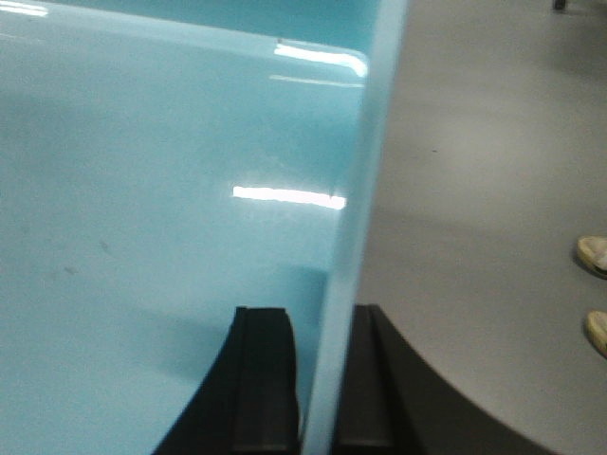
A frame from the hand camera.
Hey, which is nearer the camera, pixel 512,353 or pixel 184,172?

Closer: pixel 184,172

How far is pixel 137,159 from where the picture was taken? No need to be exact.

Approximately 21 cm.

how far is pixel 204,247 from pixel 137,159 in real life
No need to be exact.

It's about 5 cm.

